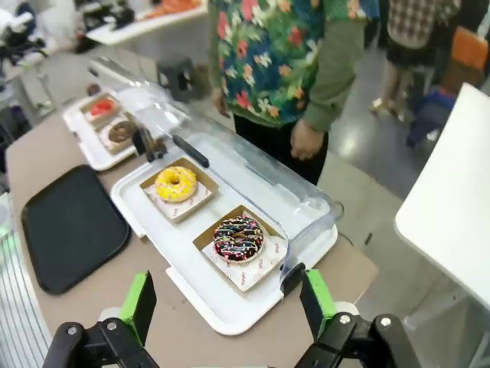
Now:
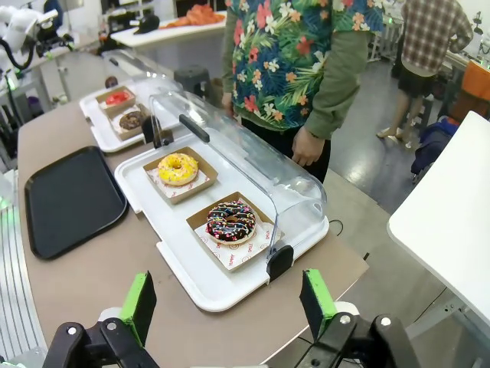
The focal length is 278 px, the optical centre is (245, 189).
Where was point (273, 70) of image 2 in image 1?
[266, 65]
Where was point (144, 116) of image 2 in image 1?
[132, 126]
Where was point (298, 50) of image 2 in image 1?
[290, 41]
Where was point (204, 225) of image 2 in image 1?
[211, 243]
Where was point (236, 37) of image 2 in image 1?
[221, 30]
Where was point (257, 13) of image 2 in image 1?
[242, 3]
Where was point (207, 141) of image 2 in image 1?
[207, 166]
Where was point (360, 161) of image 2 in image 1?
[354, 138]
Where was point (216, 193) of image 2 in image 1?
[219, 206]
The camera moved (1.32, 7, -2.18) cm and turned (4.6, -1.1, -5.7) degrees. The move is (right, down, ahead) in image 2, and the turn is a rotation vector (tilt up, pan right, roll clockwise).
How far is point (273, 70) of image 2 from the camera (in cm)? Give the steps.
Match in image 1: (266, 65)
Lens distortion: too large to triangulate
Depth by eye ≈ 69.4 cm
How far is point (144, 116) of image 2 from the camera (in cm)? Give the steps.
Match in image 1: (132, 126)
Lens distortion: too large to triangulate
Depth by eye ≈ 80.9 cm
